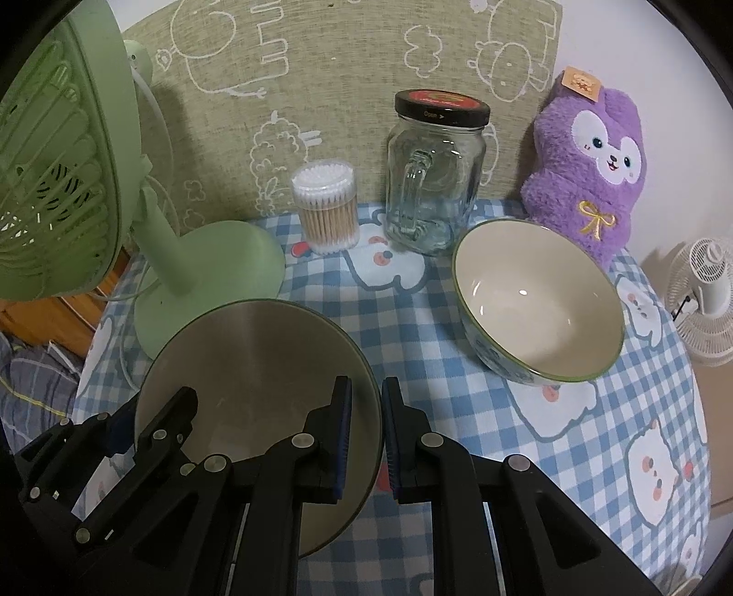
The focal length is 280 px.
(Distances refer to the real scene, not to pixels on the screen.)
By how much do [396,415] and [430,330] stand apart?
0.406ft

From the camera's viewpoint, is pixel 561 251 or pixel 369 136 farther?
pixel 369 136

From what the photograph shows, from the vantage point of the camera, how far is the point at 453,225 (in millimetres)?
222

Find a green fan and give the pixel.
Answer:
[193,257]

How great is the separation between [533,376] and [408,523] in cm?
11.0

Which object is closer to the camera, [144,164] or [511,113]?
[144,164]

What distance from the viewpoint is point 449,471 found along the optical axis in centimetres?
6.3

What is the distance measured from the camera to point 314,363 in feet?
0.45

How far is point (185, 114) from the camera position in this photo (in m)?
0.18

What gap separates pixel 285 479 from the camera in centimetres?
6.1

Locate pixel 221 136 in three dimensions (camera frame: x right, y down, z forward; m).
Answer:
(-0.141, -0.175, 0.210)

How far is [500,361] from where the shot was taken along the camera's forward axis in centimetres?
13.3

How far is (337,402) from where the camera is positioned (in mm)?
97

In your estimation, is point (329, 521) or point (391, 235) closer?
point (329, 521)

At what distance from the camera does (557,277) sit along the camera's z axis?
0.568ft

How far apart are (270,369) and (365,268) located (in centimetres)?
13.0

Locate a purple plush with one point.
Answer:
(591,170)

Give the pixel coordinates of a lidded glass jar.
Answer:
[435, 174]

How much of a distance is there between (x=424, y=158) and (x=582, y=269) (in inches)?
5.48

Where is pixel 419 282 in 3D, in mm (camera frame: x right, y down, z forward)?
(46, -27, 234)
